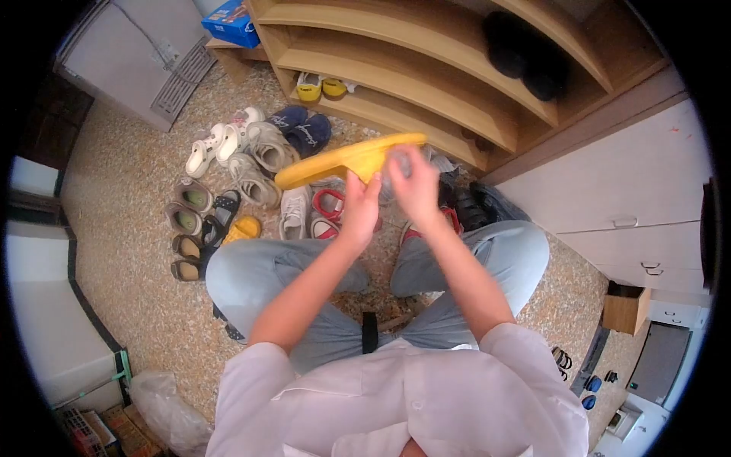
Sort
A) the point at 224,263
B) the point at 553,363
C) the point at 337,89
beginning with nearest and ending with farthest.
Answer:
the point at 553,363 → the point at 224,263 → the point at 337,89

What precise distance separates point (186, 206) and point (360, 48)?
808 millimetres

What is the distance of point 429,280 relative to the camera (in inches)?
21.91

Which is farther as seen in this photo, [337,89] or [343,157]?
[337,89]

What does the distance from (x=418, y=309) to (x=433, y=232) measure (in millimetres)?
386

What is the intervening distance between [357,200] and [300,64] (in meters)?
0.525

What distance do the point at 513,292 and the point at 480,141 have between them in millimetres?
556

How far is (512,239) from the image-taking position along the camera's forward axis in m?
0.367

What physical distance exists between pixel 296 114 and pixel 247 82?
36.2 centimetres

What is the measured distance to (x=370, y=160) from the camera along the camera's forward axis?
330mm

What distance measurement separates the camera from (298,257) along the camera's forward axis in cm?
43.8

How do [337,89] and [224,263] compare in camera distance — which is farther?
[337,89]

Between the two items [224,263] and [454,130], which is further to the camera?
[454,130]

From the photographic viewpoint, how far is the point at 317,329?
15.73 inches

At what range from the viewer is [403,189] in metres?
0.319

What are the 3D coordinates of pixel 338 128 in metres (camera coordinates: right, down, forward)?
(-0.084, -0.379, 0.764)

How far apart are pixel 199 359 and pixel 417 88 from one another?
1.257 metres

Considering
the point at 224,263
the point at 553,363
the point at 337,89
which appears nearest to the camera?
the point at 553,363

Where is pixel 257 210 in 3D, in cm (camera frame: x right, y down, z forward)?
(-35.7, -8.9, 74.3)

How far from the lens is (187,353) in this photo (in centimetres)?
70.6

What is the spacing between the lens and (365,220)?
0.325m

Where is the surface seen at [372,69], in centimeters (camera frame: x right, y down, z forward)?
(2.8, -46.4, 53.3)

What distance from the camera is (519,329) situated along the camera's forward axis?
266 mm
